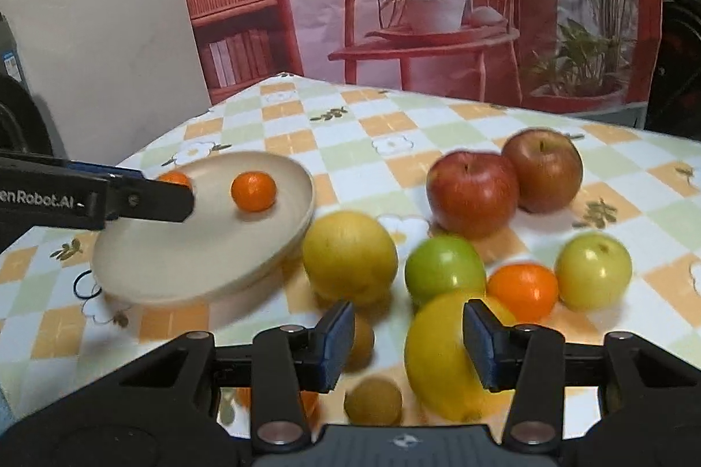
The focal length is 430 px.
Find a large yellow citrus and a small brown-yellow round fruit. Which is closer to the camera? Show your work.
Large yellow citrus: at (349, 253), depth ≈ 23.1 cm
Small brown-yellow round fruit: at (374, 402), depth ≈ 18.2 cm
Comparison: 18.2 < 23.1
Closer to the camera: small brown-yellow round fruit
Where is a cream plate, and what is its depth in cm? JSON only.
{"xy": [156, 264], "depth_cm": 29.4}
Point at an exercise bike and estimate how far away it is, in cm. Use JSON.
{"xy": [698, 97], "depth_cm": 107.3}
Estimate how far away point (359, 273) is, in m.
0.230
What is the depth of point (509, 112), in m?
0.487
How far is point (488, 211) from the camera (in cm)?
26.8
